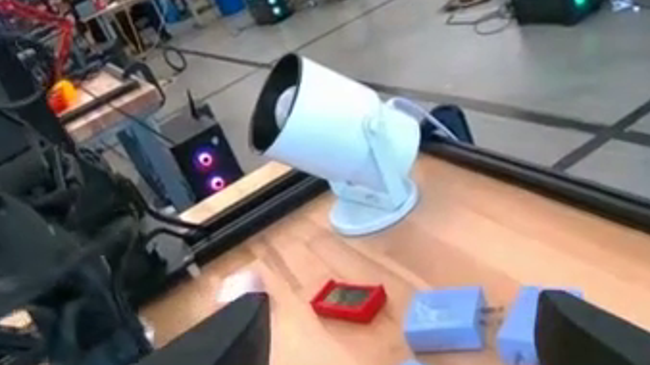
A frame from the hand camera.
which one is more distant the spot at pixel (447, 158) or the spot at pixel (570, 102) -> Seen from the camera, of the spot at pixel (447, 158) and the spot at pixel (570, 102) the further one is the spot at pixel (570, 102).
How far back from the lens is the spot at pixel (602, 33)? -> The picture puts the spot at pixel (602, 33) at a depth of 3190 mm.
How far does the camera sit from the spot at pixel (314, 98)? -> From the viewpoint of this photo, the spot at pixel (314, 98) is 588 mm away.
How far away from the viewer does the spot at pixel (343, 110) sit? -> From the viewpoint of this photo, the spot at pixel (343, 110) is 603 mm away.
I want to know how far the spot at pixel (562, 14) is from the camera. -> From the viewpoint of this photo, the spot at pixel (562, 14) is 3491 mm away.
Is the gap between the camera and the spot at pixel (299, 116) smaller than 300 mm? Answer yes or no. -> no
